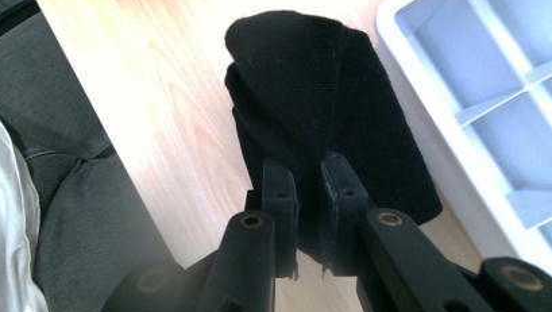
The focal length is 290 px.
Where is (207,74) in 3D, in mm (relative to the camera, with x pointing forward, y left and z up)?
(245, 58, 68)

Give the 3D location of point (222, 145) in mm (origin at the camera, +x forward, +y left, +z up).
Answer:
(245, 45, 9)

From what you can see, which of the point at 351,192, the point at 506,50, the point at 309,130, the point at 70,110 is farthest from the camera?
the point at 70,110

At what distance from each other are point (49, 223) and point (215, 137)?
23.1 cm

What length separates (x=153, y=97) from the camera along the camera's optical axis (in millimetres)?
249

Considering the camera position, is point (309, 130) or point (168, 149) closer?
point (309, 130)

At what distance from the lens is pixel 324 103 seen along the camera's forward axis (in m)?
0.102

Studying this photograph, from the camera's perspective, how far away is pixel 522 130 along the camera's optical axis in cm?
20.4

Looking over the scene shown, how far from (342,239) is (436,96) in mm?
112

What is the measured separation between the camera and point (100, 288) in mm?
317

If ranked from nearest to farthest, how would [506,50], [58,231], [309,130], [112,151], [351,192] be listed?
[351,192]
[309,130]
[506,50]
[58,231]
[112,151]

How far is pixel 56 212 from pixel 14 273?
66mm

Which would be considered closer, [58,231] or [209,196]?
[209,196]

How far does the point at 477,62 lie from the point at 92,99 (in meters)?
0.317

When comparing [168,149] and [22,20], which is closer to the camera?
[168,149]

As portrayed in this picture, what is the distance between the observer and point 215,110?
245 mm

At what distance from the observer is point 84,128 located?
35.6 cm

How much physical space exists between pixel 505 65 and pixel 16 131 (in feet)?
1.608

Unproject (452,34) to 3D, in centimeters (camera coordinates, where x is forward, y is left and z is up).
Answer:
(22.6, -13.7, 9.4)

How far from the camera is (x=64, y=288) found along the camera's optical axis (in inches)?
12.37

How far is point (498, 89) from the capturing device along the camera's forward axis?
0.729 ft

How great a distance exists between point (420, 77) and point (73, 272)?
1.233 feet

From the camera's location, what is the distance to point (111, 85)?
0.827 ft
